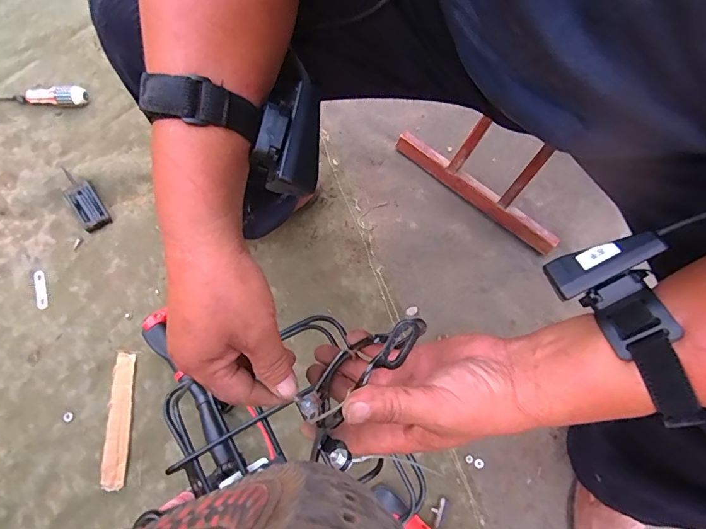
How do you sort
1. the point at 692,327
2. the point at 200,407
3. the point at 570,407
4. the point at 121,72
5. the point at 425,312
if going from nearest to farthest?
the point at 692,327
the point at 570,407
the point at 121,72
the point at 200,407
the point at 425,312

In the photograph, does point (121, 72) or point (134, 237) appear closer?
point (121, 72)

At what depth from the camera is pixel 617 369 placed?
0.884 ft

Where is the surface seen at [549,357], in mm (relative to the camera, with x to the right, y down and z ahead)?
(128, 61, 292)

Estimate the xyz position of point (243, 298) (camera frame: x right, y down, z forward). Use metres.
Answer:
(-0.066, 0.020, 0.263)

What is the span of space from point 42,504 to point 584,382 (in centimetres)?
77.3

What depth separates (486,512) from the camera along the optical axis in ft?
2.148

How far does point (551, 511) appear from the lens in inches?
25.95

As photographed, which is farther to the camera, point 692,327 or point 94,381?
point 94,381

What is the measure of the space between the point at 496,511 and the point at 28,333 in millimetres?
797

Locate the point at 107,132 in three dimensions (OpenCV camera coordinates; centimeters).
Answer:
(-45.9, -24.7, 81.0)

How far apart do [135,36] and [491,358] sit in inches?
13.28

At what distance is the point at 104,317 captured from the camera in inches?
28.58

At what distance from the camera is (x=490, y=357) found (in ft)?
1.006

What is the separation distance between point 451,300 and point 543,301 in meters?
0.151

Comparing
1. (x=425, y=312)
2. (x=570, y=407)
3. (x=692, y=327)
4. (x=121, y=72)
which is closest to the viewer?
(x=692, y=327)

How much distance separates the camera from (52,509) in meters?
0.648

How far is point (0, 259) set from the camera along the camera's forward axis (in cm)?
74.3

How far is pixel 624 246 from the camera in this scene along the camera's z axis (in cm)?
29.8

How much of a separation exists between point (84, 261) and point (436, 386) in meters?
0.699

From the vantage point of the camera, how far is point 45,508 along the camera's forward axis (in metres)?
0.648

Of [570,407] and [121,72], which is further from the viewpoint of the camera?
[121,72]

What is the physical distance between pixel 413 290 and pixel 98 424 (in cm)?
54.8
